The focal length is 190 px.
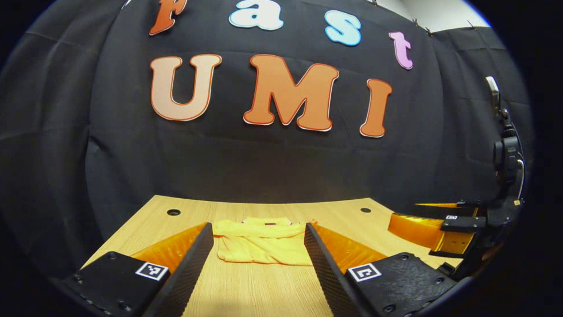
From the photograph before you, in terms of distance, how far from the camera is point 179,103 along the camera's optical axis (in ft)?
2.054

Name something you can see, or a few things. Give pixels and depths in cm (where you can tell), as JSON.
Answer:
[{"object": "yellow shirt", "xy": [262, 242], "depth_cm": 50.4}, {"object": "wooden table", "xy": [259, 299]}]

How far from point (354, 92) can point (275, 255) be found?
786 mm

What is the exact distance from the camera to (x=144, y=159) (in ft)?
2.110

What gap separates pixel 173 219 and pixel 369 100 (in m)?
1.007

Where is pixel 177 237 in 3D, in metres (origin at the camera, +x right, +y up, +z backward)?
(-0.071, -0.065, -0.104)

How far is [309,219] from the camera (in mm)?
684

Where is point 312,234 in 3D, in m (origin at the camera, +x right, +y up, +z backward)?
(0.026, -0.067, -0.132)

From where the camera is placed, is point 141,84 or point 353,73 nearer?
point 141,84

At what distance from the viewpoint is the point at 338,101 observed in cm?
74.0

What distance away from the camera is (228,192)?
768 millimetres

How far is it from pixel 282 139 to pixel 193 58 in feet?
1.795

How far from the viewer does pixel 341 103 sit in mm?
745

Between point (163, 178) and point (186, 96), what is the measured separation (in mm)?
426

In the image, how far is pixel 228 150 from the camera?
722 mm

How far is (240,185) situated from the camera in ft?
2.529
